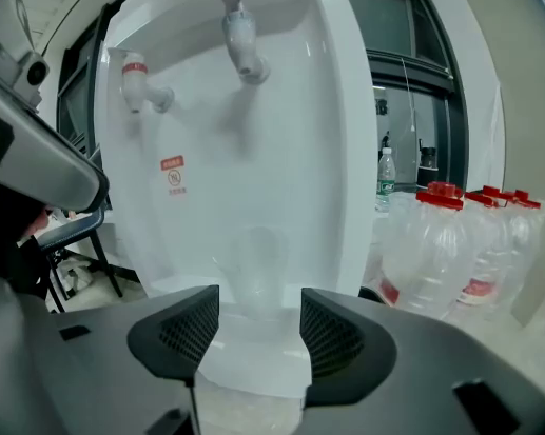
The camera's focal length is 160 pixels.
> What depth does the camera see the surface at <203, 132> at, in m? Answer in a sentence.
In camera coordinates, the surface at <203, 132> has a depth of 0.139 metres.
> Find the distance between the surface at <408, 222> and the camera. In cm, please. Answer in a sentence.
The surface at <408, 222> lies at roughly 32.1 centimetres from the camera.
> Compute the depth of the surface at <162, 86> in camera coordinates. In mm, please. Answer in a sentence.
Seen from the camera, the surface at <162, 86> lies at a depth of 122 millimetres.
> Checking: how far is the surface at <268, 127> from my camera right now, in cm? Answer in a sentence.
The range from the camera to the surface at <268, 127> is 13.0 centimetres.
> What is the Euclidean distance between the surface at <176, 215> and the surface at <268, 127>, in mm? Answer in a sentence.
The distance separating the surface at <176, 215> and the surface at <268, 127> is roughly 143 millimetres.
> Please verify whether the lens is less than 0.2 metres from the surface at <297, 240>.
Yes.
